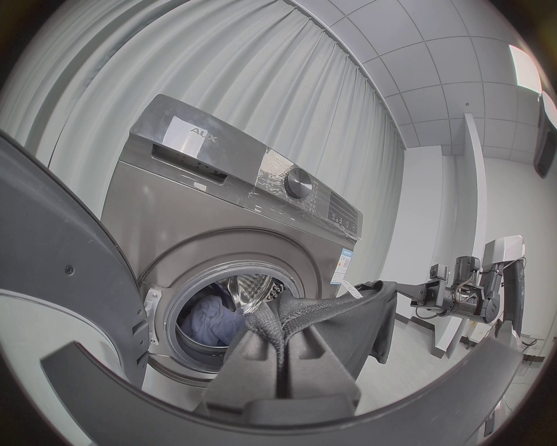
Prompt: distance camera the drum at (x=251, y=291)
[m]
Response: The camera is 0.61 meters from the drum at (x=251, y=291).

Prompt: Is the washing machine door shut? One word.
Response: No

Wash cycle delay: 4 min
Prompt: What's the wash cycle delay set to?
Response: 4 min

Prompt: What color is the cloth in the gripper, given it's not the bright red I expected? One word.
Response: Black

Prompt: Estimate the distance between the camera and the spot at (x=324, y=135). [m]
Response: Around 1.04 meters.

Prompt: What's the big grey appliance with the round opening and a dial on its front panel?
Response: It's a front-loading washing machine.

